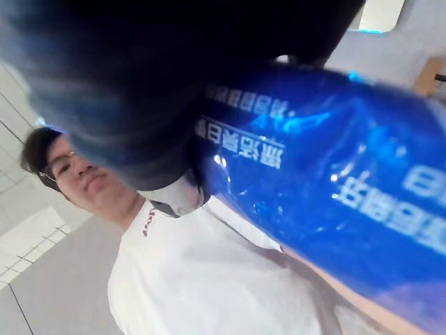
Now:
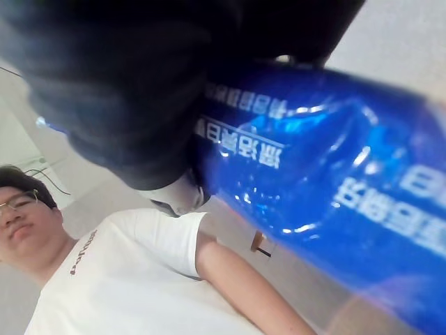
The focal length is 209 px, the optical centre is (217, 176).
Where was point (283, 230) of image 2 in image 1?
moved
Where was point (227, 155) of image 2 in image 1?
moved
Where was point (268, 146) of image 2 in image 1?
moved
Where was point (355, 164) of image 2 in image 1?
moved
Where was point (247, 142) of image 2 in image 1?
moved
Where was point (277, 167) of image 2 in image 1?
moved
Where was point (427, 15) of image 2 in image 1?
out of view
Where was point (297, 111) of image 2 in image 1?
moved
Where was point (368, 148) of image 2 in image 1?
moved
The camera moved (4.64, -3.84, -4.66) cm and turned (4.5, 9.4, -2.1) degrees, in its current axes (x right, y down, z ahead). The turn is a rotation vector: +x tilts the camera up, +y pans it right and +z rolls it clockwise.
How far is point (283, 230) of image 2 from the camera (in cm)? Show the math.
In image 1: it moved, so can't triangulate
Estimated depth: about 6.8 cm
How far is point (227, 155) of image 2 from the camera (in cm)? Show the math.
In image 1: it moved, so can't triangulate
Estimated depth: about 7.1 cm
